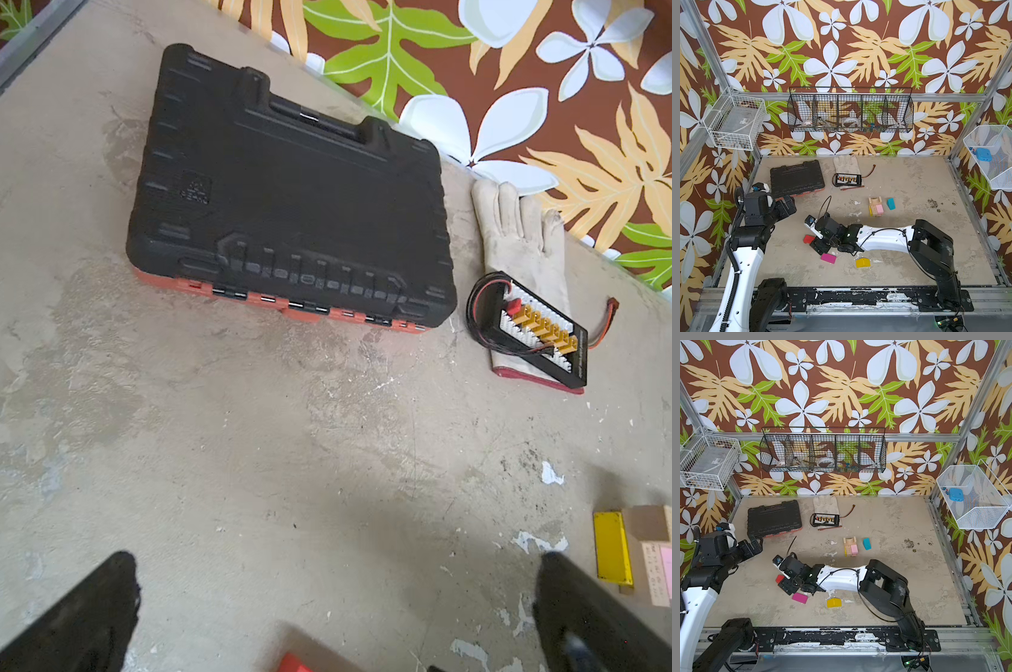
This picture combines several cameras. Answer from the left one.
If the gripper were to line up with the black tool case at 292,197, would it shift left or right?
left
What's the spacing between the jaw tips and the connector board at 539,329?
39.7 centimeters
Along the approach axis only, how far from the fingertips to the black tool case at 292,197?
27.2 centimeters
